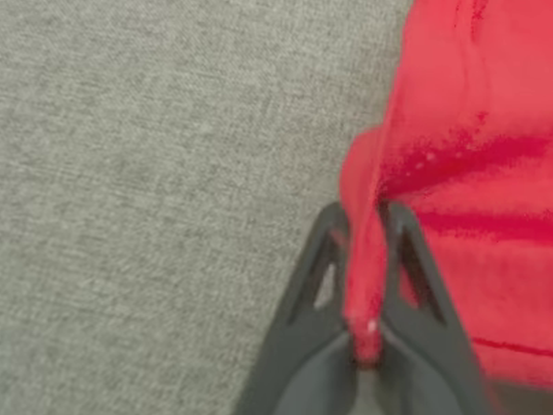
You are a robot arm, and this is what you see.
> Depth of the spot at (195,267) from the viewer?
The depth at the spot at (195,267) is 13.3 cm.
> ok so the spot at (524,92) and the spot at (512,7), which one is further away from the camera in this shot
Between the spot at (524,92) and the spot at (512,7), the object deeper in the scene is the spot at (512,7).
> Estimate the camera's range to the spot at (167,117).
The depth of the spot at (167,117) is 15.4 cm.
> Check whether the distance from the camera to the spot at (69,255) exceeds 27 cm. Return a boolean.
False
